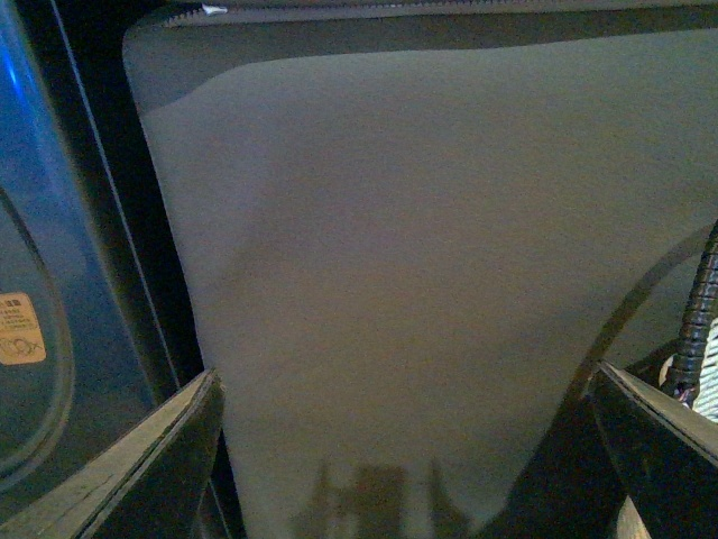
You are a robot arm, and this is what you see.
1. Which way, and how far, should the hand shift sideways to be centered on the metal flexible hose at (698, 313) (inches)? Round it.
right 5
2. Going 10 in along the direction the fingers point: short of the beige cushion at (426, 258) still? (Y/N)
N
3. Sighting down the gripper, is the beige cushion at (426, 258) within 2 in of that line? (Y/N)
N
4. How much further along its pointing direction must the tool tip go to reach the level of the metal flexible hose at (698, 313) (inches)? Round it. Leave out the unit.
3
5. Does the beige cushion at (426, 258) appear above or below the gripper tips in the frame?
above
